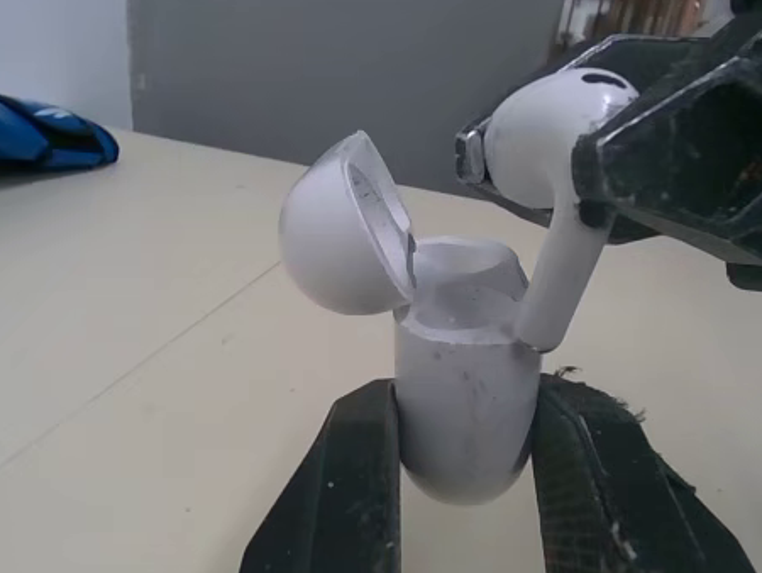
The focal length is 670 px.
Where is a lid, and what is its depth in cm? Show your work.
Location: (341, 229)
Opposite edges: (311, 166), (383, 311)
Span in the image = √((383 − 311)² + (311 − 166)²) = 162 px
Real span ≈ 2.0 cm
Depth = focal length × real span ÷ span in the image = 670 × 2.0 ÷ 162 = 8.3 cm
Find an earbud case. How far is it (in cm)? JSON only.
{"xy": [461, 368], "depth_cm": 8.1}
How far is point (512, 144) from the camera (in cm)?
8.2
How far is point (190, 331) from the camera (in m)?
0.360
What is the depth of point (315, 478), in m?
0.071
